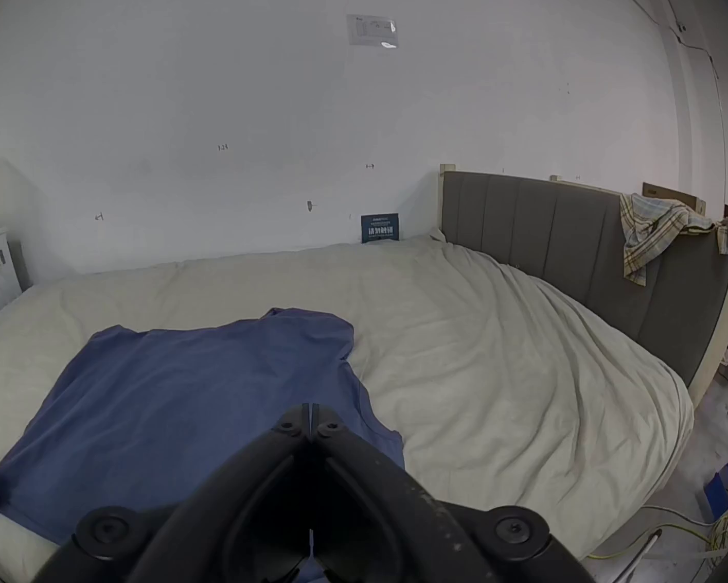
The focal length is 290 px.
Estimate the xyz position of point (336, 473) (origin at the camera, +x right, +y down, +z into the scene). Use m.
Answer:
(-0.006, 0.051, 0.072)

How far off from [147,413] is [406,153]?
1294 millimetres

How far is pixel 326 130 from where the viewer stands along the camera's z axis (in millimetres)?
1078

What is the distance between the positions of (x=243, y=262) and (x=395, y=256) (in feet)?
1.83

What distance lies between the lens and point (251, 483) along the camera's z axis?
0.195ft

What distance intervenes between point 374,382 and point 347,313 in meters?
0.23

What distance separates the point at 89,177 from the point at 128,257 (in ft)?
1.43

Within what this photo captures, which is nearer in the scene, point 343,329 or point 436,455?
point 436,455

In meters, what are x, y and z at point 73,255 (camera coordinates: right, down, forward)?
(-1.385, -0.166, 0.914)

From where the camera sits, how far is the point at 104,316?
0.59 m

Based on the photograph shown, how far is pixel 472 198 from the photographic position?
101.0 cm

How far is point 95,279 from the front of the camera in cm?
83.4

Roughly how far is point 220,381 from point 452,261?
777 mm

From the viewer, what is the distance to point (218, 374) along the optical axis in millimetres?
456

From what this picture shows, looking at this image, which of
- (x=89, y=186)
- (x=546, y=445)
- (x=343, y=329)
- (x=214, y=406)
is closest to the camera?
(x=546, y=445)

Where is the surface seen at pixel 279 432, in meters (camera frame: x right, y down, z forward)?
(-0.026, 0.046, 0.085)

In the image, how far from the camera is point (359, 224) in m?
1.27

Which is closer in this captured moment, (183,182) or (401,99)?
(183,182)

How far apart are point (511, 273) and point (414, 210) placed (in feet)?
2.14

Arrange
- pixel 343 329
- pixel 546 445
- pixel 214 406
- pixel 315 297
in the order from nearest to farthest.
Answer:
1. pixel 546 445
2. pixel 214 406
3. pixel 343 329
4. pixel 315 297

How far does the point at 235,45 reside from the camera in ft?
2.70

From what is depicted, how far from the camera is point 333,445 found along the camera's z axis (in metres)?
0.08
